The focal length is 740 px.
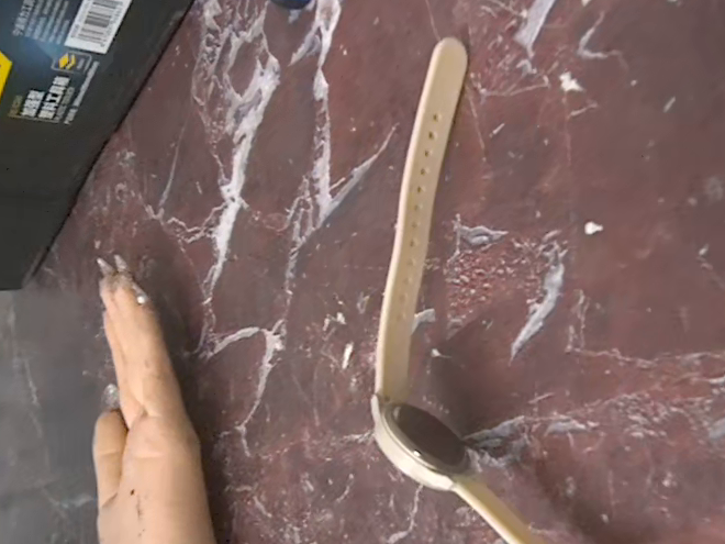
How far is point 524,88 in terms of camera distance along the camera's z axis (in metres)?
0.224

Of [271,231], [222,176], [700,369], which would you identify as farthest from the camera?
[222,176]

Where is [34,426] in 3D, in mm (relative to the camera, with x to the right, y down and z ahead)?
(-244, 113, 623)

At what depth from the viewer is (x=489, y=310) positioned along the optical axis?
0.772 feet

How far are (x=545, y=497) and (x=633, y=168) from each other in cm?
9.4

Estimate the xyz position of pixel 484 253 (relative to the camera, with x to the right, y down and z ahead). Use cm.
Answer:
(4.1, -0.5, 23.7)

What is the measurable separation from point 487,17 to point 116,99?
27.3 cm

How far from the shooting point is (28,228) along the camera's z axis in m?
0.547

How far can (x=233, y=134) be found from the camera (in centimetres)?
37.2

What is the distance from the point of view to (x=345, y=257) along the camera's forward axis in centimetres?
29.8

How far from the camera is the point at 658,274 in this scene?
0.185 m

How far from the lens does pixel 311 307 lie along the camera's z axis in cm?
31.7

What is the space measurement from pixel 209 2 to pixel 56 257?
0.262 m

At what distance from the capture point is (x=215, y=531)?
1.258ft

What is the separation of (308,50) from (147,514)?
207 mm

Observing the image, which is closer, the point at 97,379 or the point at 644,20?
the point at 644,20

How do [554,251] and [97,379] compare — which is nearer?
[554,251]

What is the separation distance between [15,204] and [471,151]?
37.0 centimetres

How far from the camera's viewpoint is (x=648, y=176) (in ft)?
0.618

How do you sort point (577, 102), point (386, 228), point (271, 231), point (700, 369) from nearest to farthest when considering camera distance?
point (700, 369), point (577, 102), point (386, 228), point (271, 231)

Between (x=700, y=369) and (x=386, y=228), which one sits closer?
(x=700, y=369)

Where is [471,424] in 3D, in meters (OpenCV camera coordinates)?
(0.037, 0.047, 0.241)

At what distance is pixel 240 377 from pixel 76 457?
0.234 m
